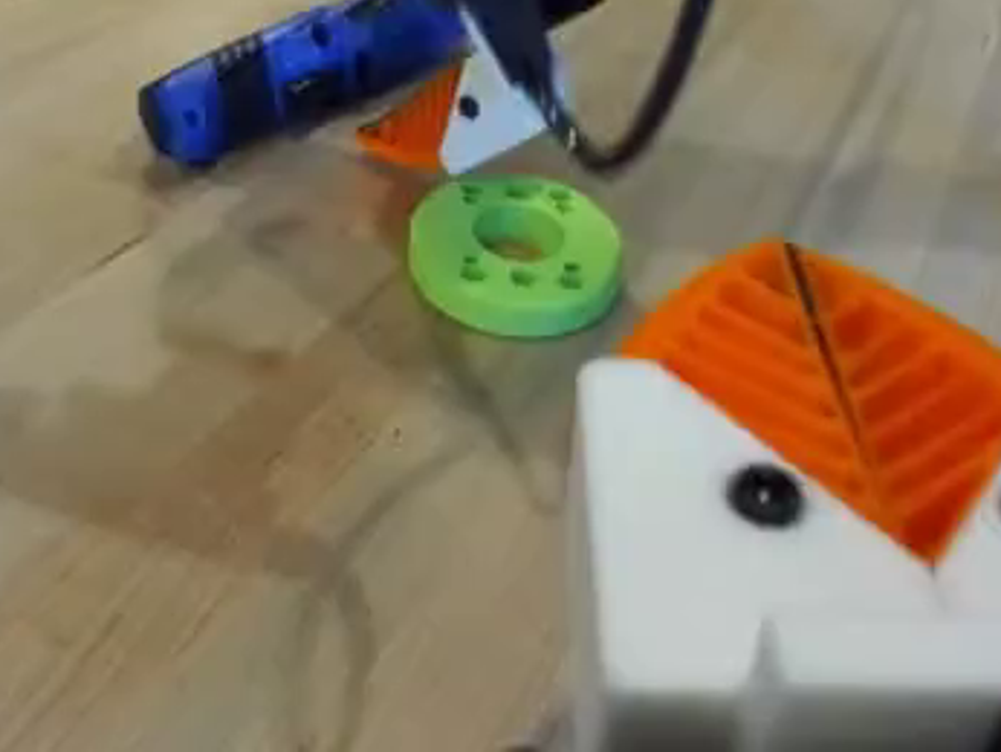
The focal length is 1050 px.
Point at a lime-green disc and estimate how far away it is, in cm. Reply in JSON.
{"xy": [513, 255], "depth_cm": 44.4}
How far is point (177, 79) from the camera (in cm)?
45.3
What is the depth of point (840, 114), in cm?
59.8
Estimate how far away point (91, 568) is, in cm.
30.8
